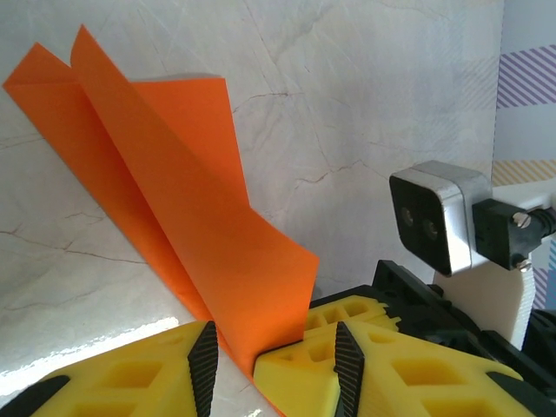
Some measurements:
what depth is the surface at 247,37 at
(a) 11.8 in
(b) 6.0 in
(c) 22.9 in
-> b
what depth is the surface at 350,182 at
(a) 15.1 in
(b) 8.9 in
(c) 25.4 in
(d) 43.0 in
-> b
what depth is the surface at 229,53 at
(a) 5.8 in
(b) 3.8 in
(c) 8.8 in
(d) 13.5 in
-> a
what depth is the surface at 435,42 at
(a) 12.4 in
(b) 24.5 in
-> a
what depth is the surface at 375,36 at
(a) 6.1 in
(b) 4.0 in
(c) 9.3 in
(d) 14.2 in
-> c
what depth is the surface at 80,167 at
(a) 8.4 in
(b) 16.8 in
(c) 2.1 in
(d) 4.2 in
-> d
